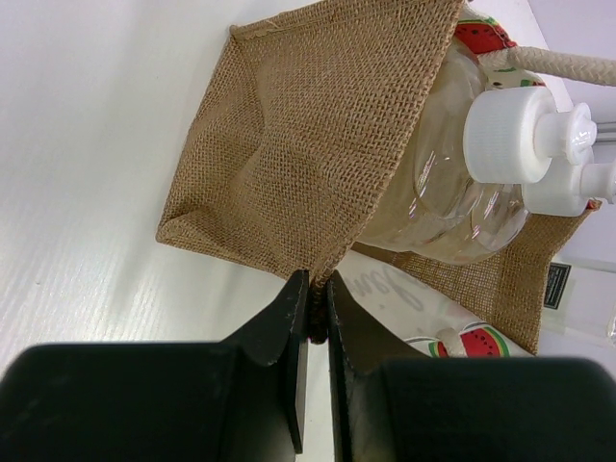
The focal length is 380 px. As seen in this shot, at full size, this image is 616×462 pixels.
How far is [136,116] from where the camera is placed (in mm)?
203

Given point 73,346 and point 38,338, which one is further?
point 38,338

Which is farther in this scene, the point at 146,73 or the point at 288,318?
the point at 146,73

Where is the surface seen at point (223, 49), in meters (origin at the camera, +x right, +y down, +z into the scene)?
(-0.054, -0.111, 0.227)

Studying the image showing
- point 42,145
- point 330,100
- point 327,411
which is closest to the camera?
point 330,100

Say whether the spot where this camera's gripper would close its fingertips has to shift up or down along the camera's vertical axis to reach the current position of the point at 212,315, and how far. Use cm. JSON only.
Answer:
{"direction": "down", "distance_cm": 3.6}

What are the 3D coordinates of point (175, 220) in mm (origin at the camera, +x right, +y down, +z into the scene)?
(-76, -6, 207)

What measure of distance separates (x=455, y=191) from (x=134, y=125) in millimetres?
168

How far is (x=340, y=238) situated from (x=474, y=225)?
0.067 metres

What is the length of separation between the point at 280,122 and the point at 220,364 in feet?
0.463

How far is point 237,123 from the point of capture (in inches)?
7.94

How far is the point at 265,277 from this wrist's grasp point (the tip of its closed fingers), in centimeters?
12.9

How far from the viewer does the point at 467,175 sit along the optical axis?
13.7cm

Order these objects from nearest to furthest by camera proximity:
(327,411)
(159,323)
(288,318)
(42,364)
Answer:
(42,364), (288,318), (159,323), (327,411)

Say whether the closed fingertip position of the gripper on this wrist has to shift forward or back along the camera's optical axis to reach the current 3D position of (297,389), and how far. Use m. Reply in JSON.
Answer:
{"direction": "back", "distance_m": 0.070}

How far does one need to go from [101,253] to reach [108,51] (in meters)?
0.105

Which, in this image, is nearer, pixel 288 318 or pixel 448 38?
pixel 288 318

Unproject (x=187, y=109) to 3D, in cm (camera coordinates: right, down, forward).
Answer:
(-7.4, -7.2, 22.0)

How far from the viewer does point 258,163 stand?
0.558ft

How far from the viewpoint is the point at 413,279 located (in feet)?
0.872

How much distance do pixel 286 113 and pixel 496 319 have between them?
19.6 cm

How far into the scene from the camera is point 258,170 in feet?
0.553

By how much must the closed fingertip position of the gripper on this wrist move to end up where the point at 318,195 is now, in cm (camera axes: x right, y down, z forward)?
(0.1, -3.3, -0.8)

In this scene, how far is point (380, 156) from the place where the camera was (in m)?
0.122

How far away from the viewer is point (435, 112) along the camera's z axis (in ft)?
0.411

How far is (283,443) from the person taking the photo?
0.071 metres

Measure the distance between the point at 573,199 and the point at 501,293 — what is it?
0.121 metres
